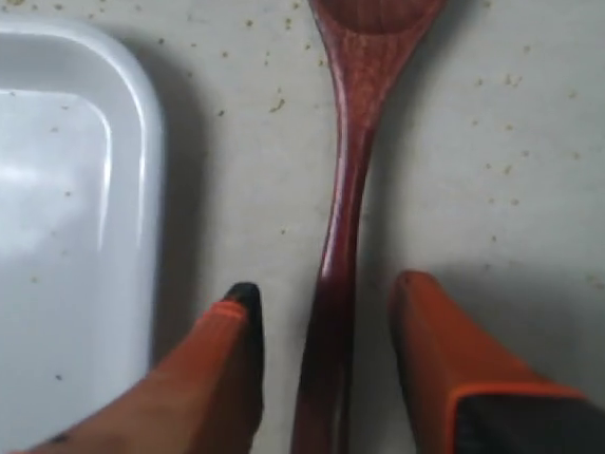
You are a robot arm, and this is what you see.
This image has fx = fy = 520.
If the hand keeps moving straight where it points, how far until the fingertips are level with the white tray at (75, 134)? Give it in mm.
Answer:
~33 millimeters
lateral/vertical alignment correction for the white tray
Give it in mm.
Answer:
left 66 millimeters / up 36 millimeters
